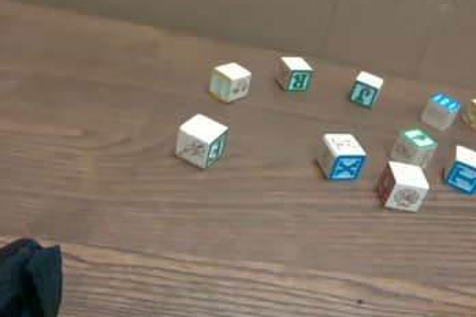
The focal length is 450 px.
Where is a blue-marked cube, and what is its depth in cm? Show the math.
Position in the image: (468, 171)
Opposite edges: (457, 189), (475, 152)
Span in the image = √((475 - 457)² + (189 - 152)²) = 41 px
True span ≈ 4.1 cm
Distance = focal length · true span / span in the image = 450 · 4.1 / 41 = 45.0 cm
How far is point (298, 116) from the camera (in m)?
0.482
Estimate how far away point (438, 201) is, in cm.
41.1
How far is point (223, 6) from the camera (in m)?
0.605
